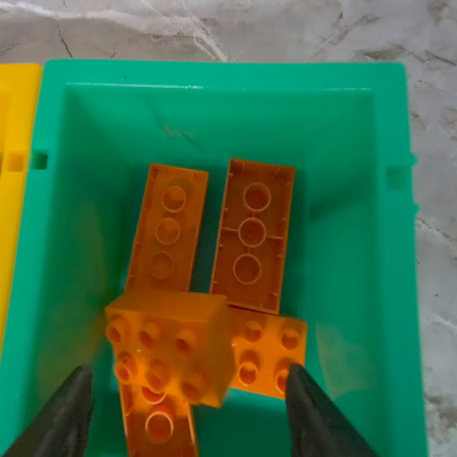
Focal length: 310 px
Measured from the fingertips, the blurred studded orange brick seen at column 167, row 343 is 17 millimeters away.
